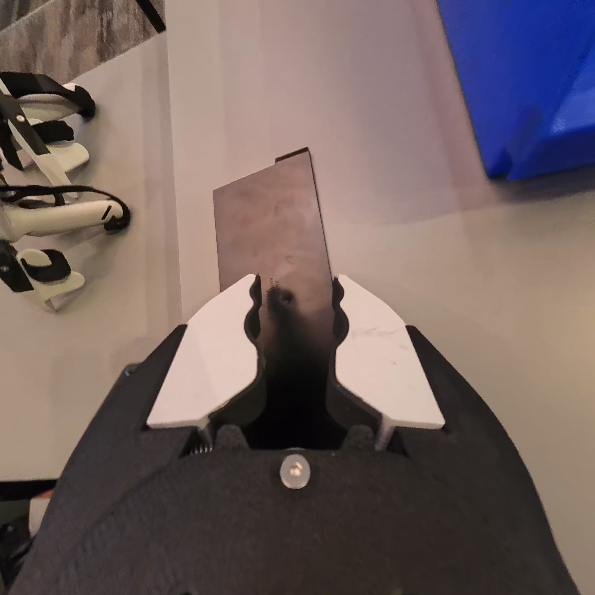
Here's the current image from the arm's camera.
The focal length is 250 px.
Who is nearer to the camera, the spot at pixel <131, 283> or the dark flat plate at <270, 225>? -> The dark flat plate at <270, 225>, it seems.
